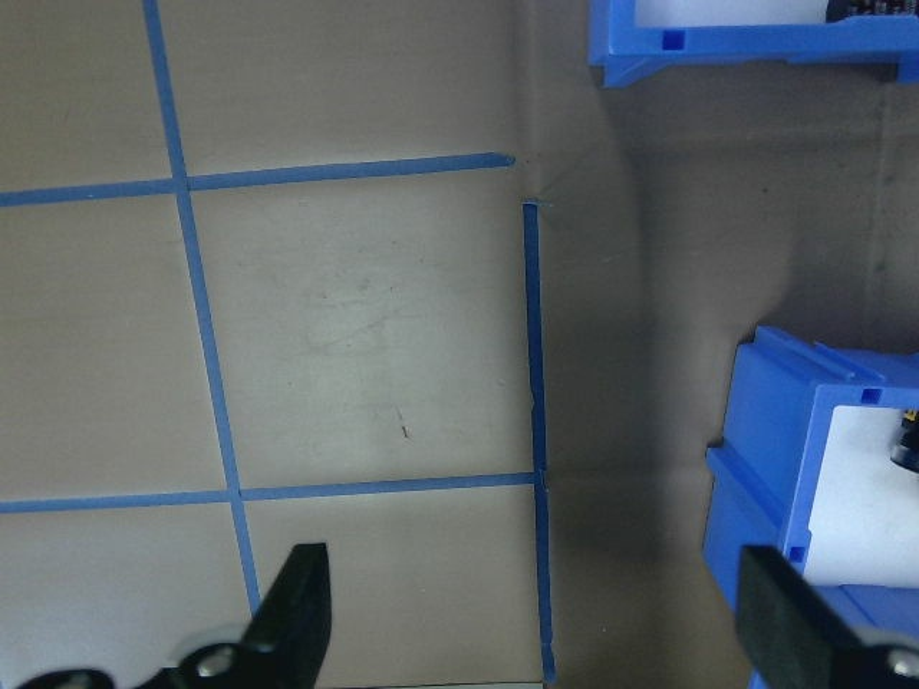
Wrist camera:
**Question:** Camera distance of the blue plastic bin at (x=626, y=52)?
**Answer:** Around 0.331 m.

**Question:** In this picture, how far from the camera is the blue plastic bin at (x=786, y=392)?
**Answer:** Roughly 0.400 m.

